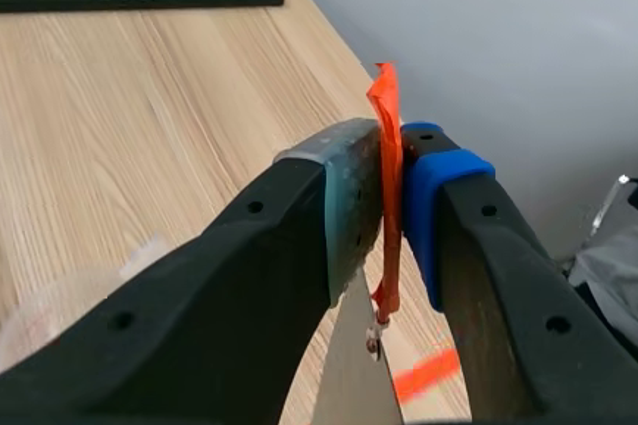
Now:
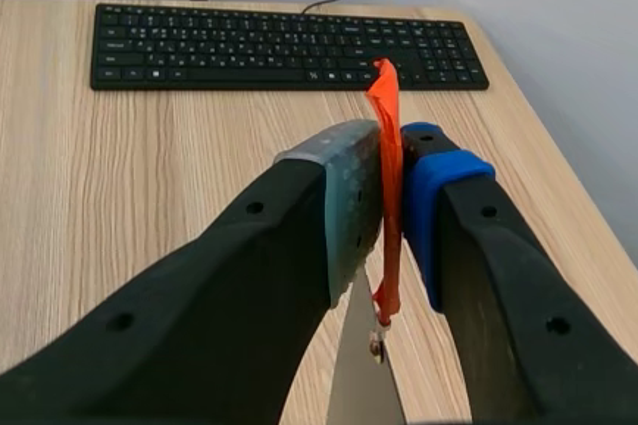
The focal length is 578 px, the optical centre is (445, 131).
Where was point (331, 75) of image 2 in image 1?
out of view
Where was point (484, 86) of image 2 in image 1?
[279, 2]
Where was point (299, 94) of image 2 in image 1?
[90, 15]
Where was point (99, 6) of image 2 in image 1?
out of view
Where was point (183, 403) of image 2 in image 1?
on the gripper
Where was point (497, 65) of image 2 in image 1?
out of view
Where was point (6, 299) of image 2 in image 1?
out of view
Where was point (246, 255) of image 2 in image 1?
on the gripper
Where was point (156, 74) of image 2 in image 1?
out of view
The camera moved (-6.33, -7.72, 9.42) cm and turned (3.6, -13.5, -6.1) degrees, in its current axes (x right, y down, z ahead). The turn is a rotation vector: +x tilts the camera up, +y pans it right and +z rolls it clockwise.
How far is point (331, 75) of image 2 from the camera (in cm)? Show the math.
Match in image 1: out of view, so can't triangulate
Estimated depth ≈ 60.4 cm
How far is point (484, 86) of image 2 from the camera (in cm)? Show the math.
Match in image 1: (279, 2)
Lens distortion: small
With the camera's turn undone = (279, 2) rotated by (-3.6, 13.5, 6.1) degrees = (432, 35)
Parallax in x = 432 - 484 = -52 px
Pixels from centre = 432 - 445 = -13 px
Depth = (focal length * move right - pixels from centre * move ahead) / parallax = (578 * (-6.33) - (-13) * 9.42) / (-52) = (-3658.74 - (-122.46)) / (-52) = -3536.28 / (-52) = 68.0 cm
